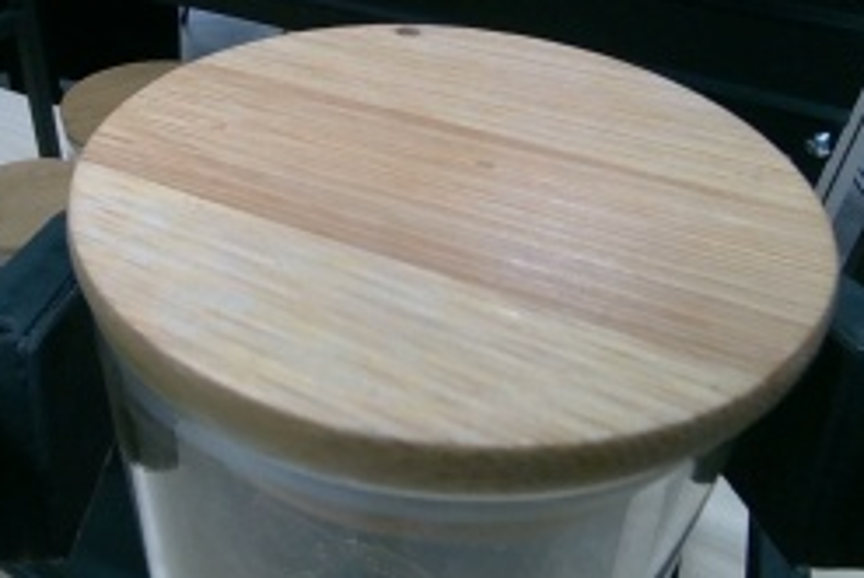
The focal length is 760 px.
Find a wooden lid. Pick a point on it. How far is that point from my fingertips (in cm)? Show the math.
Where the fingertips would meet: pixel (383, 248), depth ~ 11.2 cm
Wooden lid: pixel (449, 225), depth ~ 6.7 cm
Forward = object depth - fingertip depth = 6.7 - 11.2 = -4.5 cm
Right of the fingertips ~ 0.2 cm
Down from the fingertips ~ -0.5 cm
Total distance = sqrt(forward**2 + right**2 + down**2) = sqrt((-4.5)**2 + 0.2**2 + (-0.5)**2) = 4.5 cm
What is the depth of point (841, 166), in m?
1.43
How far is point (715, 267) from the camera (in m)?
0.06
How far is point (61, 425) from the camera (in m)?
0.07
